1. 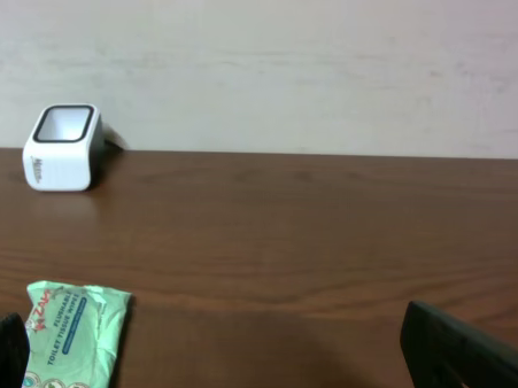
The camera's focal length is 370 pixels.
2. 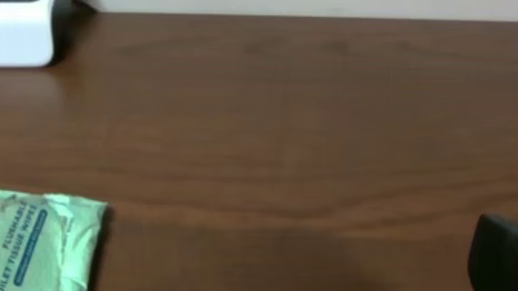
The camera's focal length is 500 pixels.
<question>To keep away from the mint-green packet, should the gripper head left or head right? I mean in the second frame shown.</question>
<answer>Right.</answer>
